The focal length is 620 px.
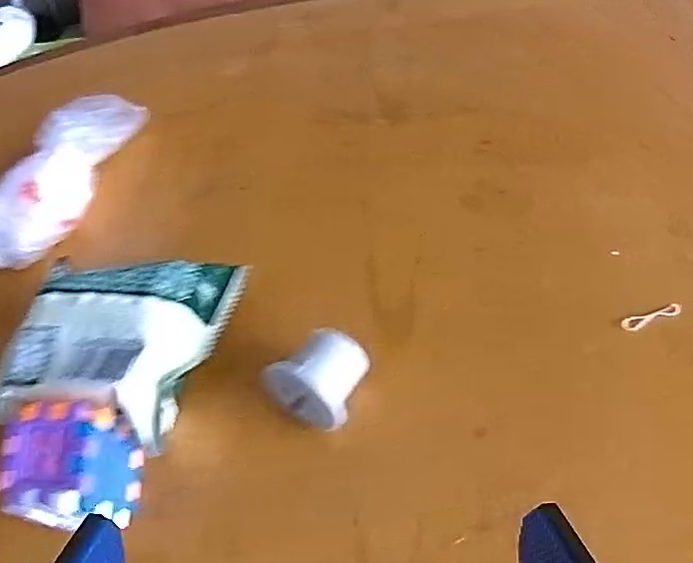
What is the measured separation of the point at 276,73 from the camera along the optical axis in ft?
1.048

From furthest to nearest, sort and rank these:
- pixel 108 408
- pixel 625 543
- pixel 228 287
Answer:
pixel 228 287, pixel 108 408, pixel 625 543

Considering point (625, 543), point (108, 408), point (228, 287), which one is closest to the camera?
point (625, 543)

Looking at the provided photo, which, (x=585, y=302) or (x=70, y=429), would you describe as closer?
(x=70, y=429)

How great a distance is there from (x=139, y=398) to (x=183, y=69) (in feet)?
0.721

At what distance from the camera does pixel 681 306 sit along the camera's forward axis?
0.698ft

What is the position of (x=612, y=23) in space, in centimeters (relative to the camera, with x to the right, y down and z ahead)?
(15.0, -15.0, 30.6)

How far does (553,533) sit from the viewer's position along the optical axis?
0.314 feet

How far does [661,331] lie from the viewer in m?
0.210

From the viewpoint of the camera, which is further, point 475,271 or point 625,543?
point 475,271

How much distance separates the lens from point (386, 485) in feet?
0.645

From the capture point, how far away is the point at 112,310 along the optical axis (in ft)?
0.708

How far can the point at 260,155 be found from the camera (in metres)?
0.288

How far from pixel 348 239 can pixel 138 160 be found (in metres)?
0.129

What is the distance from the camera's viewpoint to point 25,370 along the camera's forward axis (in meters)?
0.217

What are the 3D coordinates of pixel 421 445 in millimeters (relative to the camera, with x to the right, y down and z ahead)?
(26, 55, 203)

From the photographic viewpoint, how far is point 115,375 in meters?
0.201

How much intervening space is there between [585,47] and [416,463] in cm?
23.7

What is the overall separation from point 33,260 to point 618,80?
0.306 meters

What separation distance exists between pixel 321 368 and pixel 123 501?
85 millimetres

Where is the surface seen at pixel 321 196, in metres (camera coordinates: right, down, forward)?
(-0.011, -0.037, 0.267)

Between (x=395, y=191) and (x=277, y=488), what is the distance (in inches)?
5.21

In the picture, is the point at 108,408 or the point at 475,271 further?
the point at 475,271
